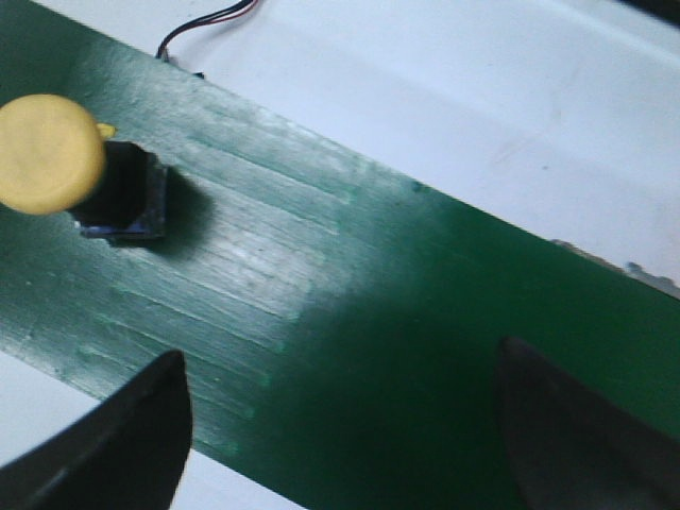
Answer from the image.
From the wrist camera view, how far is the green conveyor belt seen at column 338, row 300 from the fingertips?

about 111 millimetres

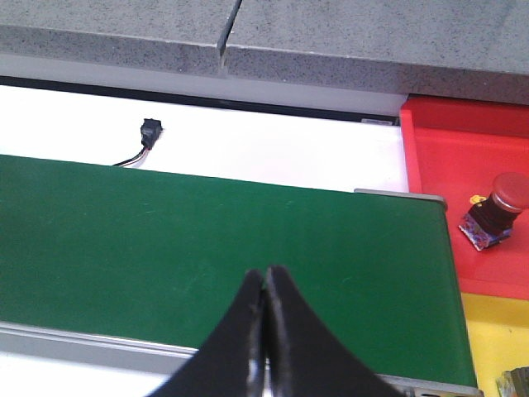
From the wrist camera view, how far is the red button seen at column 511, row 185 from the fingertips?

about 318 millimetres

